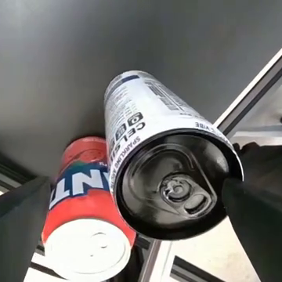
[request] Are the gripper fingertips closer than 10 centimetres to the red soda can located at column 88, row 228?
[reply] yes
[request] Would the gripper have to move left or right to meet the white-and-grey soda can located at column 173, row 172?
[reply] right
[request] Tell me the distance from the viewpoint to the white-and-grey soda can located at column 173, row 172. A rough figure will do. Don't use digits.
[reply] eleven centimetres
